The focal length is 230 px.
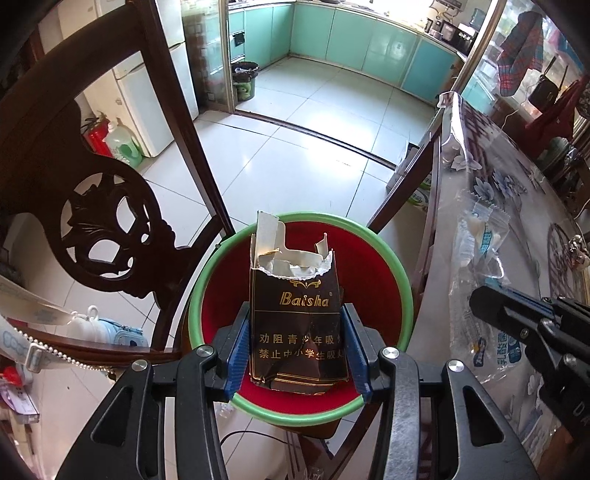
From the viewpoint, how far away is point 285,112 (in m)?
1.380

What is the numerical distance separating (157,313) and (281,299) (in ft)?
3.102

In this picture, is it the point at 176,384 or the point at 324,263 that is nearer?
the point at 176,384

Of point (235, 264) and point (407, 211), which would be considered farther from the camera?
point (407, 211)

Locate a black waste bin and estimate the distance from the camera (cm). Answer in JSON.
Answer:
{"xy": [244, 79], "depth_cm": 124.7}

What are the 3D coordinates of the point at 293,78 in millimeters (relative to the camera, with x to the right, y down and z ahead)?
(-17, -1536, 1631)

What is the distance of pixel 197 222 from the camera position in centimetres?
99.9

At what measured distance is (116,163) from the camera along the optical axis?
198 millimetres

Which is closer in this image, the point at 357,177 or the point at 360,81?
the point at 357,177

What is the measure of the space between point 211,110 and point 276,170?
31.97 inches

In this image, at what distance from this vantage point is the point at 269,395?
0.727ft

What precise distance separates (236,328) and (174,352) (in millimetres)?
423

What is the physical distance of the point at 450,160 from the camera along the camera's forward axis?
0.908 feet

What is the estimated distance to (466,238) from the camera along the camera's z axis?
0.308ft

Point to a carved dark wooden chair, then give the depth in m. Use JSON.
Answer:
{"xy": [107, 218], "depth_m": 0.209}

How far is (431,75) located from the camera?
139.8cm

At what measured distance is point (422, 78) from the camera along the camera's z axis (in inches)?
57.95

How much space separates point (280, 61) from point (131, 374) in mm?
2720

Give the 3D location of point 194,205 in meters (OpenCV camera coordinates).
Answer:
(-0.501, -0.216, 1.033)
